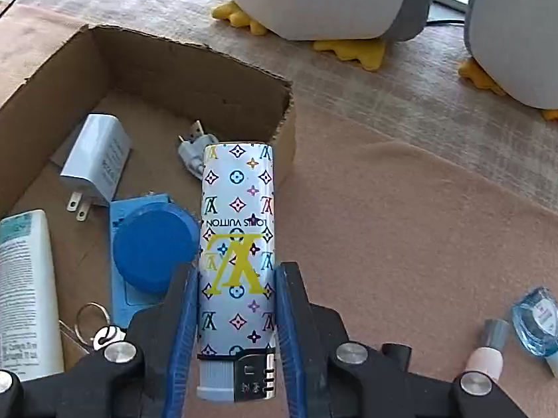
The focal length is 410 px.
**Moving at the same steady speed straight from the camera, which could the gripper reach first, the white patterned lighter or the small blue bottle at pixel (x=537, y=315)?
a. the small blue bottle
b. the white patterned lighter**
b. the white patterned lighter

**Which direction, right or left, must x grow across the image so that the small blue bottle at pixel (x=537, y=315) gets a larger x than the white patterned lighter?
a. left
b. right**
b. right

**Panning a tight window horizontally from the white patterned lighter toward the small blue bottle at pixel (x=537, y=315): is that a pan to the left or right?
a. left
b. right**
b. right

